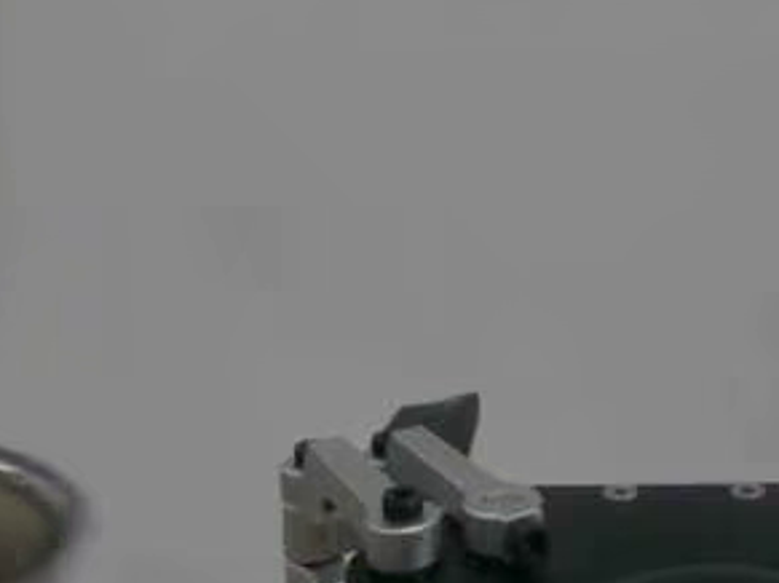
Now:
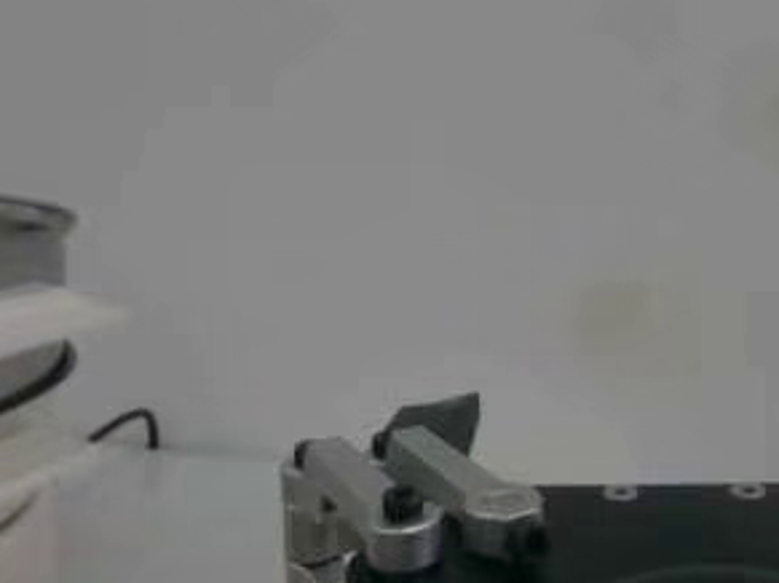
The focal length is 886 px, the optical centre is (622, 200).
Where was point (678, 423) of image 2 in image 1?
out of view
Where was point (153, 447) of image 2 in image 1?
out of view
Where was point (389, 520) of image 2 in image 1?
on the gripper
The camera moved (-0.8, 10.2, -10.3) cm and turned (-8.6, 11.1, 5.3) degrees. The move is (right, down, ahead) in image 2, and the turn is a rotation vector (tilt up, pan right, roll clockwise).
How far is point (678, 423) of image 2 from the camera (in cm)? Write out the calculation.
Match in image 1: out of view, so can't triangulate
Estimated depth: about 67.9 cm
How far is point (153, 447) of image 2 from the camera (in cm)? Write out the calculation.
Match in image 1: out of view, so can't triangulate
Estimated depth: about 69.9 cm
